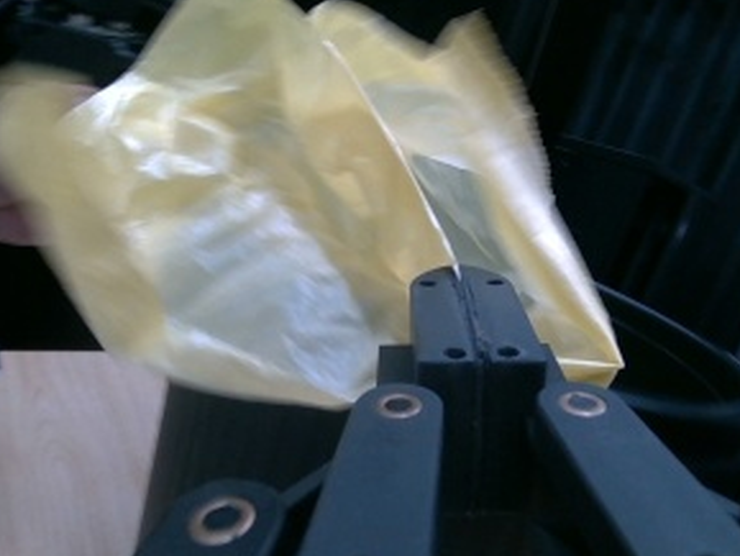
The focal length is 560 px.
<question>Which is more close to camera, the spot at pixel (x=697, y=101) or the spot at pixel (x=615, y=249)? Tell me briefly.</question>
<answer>Going with the spot at pixel (x=615, y=249).</answer>
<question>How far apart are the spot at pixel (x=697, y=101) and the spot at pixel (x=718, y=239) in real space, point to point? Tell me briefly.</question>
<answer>Approximately 0.55 m.</answer>
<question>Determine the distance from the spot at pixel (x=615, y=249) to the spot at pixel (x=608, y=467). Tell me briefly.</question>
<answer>roughly 1.73 m</answer>
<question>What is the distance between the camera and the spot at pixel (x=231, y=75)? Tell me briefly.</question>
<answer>Roughly 0.17 m from the viewpoint.</answer>
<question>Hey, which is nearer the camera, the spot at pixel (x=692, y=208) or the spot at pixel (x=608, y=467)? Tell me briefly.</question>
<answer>Looks like the spot at pixel (x=608, y=467).</answer>
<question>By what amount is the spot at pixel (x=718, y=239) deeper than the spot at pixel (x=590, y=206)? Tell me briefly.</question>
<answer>0.35 m more distance.</answer>
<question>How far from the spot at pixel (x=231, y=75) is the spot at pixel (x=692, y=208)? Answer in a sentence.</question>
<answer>The distance is about 1.66 m.</answer>
